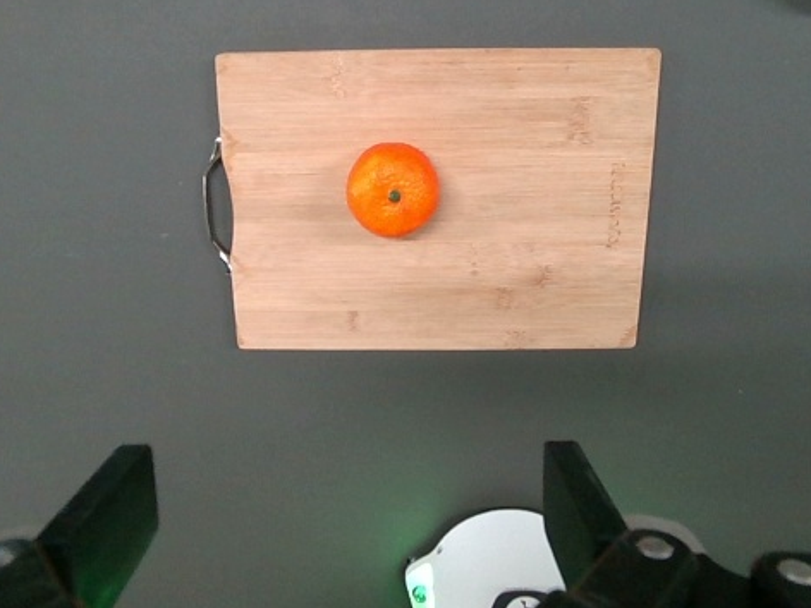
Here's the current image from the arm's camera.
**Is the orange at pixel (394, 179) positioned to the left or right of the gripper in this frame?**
right

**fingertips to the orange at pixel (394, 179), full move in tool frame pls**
0.4 inches to the right, then 2.9 inches up, then 12.1 inches forward

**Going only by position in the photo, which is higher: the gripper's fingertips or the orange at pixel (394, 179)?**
the orange at pixel (394, 179)

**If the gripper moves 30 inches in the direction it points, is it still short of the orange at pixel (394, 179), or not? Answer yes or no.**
no

